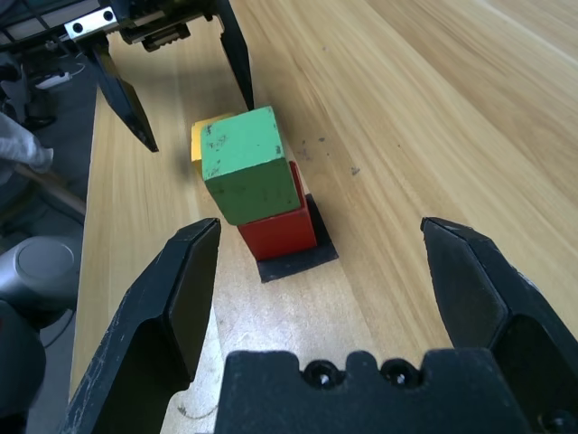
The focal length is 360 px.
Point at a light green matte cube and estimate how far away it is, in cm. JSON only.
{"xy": [247, 178], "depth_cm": 17.1}
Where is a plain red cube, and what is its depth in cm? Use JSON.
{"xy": [284, 234], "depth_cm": 20.8}
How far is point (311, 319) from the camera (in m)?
0.195
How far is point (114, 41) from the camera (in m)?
0.454
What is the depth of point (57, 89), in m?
2.246
